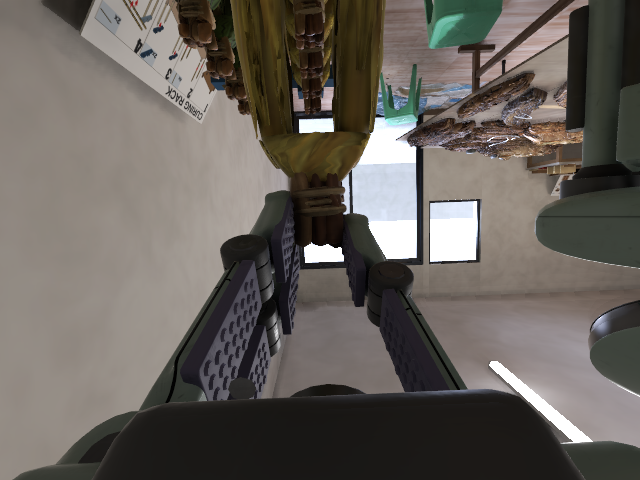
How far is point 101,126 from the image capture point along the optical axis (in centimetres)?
49.3

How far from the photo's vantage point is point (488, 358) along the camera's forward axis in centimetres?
244.3

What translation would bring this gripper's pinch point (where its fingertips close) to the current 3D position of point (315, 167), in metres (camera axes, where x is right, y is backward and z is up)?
(-0.002, 0.006, 0.036)

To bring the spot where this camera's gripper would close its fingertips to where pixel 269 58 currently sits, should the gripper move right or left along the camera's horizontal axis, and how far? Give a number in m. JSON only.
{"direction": "left", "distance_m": 0.019}

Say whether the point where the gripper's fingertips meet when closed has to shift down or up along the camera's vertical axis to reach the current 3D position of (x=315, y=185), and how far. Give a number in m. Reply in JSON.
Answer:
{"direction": "up", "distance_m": 0.028}

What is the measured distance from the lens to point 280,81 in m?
0.117

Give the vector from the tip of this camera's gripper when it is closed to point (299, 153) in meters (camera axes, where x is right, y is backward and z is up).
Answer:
(-0.009, 0.009, 0.041)

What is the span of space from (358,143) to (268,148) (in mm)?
40

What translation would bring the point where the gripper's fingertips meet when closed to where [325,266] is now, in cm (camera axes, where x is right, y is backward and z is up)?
(7.6, -390.7, -36.3)

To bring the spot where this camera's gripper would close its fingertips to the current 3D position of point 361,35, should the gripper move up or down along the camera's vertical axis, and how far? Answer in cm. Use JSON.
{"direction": "up", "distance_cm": 8.2}

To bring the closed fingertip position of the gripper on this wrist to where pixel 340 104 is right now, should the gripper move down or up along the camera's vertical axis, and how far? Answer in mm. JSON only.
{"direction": "up", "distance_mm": 62}

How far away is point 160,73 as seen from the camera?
0.572 m

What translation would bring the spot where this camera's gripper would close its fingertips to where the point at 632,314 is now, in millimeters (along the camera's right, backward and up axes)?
(353, -197, -80)

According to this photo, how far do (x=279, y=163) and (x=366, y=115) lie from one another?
4.2cm

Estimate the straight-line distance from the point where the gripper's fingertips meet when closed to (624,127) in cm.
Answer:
40.5

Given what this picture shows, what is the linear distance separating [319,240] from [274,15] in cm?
9.0

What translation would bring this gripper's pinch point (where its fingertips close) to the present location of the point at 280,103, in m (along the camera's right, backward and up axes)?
(-0.016, 0.013, 0.060)

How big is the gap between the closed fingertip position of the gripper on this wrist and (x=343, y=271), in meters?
3.961

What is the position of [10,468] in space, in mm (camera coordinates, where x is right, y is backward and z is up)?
(-350, -330, -258)

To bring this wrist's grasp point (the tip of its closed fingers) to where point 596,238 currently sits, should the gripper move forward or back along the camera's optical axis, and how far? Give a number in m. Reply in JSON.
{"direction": "forward", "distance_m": 0.223}
